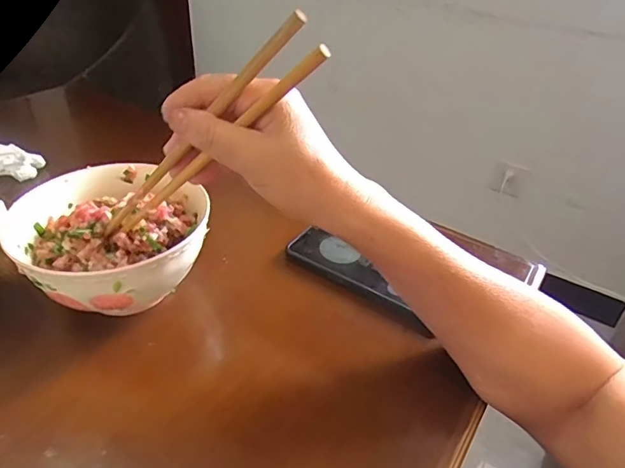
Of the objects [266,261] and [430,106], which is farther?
[430,106]

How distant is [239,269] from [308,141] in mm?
172

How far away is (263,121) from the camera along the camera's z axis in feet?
0.907

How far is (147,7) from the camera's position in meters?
1.586

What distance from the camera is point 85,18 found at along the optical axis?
1562mm

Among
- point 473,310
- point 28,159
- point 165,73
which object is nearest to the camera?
point 473,310

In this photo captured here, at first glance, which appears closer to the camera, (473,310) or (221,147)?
(221,147)

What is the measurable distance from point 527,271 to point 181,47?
157.4 cm

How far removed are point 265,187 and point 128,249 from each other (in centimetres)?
14.3

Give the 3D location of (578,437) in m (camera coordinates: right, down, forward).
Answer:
(0.177, 0.136, 0.312)

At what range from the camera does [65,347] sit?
0.362 meters

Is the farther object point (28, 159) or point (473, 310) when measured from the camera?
point (28, 159)

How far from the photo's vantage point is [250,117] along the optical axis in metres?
0.276

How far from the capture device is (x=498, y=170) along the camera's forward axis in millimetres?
1428

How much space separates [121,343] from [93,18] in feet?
5.125

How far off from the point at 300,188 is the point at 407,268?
0.281ft

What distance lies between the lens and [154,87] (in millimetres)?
1750

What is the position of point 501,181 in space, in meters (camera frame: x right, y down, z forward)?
(0.584, -0.162, 1.449)

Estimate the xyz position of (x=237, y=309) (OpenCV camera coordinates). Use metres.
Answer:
(-0.064, 0.064, 0.399)

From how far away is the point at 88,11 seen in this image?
154.4 cm

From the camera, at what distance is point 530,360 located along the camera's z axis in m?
0.312

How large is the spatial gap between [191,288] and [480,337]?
248 mm

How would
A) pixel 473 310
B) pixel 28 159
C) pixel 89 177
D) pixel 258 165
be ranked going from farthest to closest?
pixel 28 159
pixel 89 177
pixel 473 310
pixel 258 165
